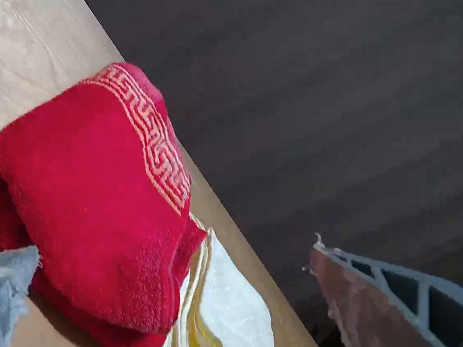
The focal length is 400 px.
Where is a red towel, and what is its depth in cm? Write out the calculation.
Location: (86, 178)
Endpoints: (39, 106), (171, 325)
Span in the image = √((171 - 39)² + (325 - 106)²) = 256 px
Actual span ≈ 14.5 cm
Distance from the camera = focal length · actual span / span in the image = 400 · 14.5 / 256 = 22.7 cm
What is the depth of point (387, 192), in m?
1.191
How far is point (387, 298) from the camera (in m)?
0.077
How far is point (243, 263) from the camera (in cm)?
57.5
